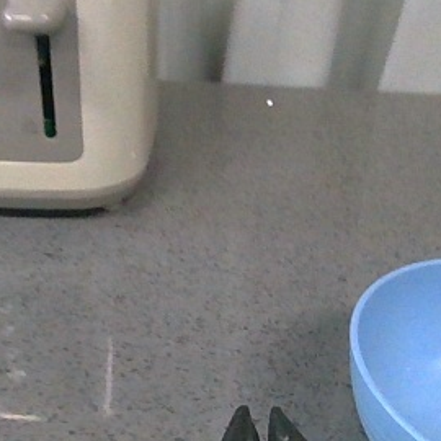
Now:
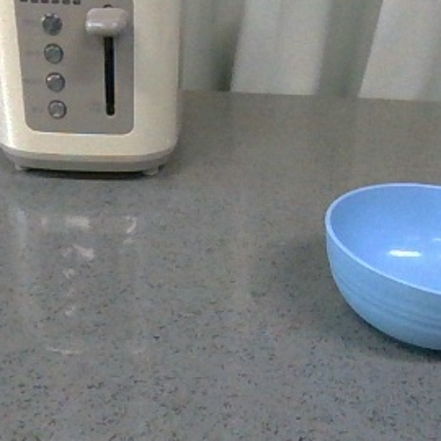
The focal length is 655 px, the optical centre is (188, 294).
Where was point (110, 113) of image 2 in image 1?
[49, 135]
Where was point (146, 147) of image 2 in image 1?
[100, 179]
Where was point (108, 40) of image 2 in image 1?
[41, 36]
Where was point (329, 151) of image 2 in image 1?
[343, 169]
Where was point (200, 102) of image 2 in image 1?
[183, 96]
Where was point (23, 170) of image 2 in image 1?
out of view
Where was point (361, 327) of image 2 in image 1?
out of view
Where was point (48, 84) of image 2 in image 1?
out of view
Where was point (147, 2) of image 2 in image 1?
out of view
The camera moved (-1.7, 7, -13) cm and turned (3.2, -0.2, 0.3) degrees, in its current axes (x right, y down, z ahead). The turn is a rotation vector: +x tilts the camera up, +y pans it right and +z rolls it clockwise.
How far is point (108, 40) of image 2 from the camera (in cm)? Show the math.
Match in image 1: (41, 36)
Lens distortion: small
Without the rotation = (41, 36) rotated by (-3.2, 0.2, -0.3) degrees = (45, 78)
Parallax in x = 45 - 108 = -63 px
Pixels from centre = 45 - 188 = -143 px
Depth = (focal length * move right - pixels from centre * move ahead) / parallax = (655 * (-1.7) - (-143) * (-13)) / (-63) = (-1113.5 - 1859) / (-63) = -2972.5 / (-63) = 47.2 cm
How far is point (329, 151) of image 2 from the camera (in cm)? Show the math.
Match in image 1: (343, 169)
Lens distortion: small
Without the rotation = (343, 169) rotated by (-3.2, 0.2, -0.3) degrees = (343, 206)
Parallax in y = 206 - 151 = 55 px
Pixels from centre = 206 - 294 = -88 px
Depth = (focal length * move down - pixels from centre * move ahead) / parallax = (655 * 7 - (-88) * (-13)) / 55 = (4585 - 1144) / 55 = 3441 / 55 = 62.6 cm
